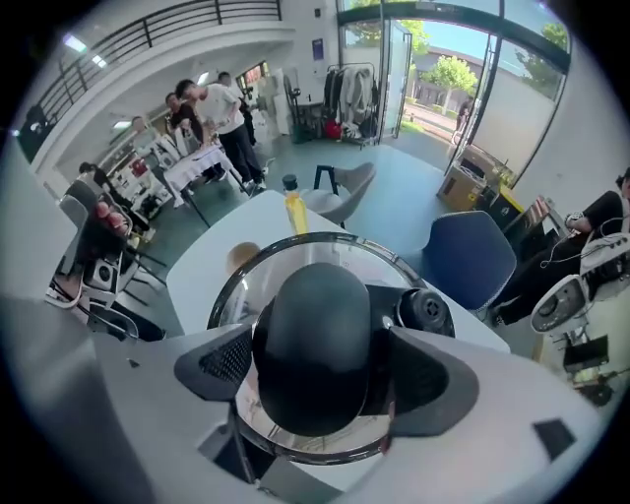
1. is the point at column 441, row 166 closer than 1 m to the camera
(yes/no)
No.
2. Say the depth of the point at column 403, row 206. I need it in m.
1.75 m.
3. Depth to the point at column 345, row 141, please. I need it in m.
2.94 m.
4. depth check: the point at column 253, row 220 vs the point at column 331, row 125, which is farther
The point at column 331, row 125.
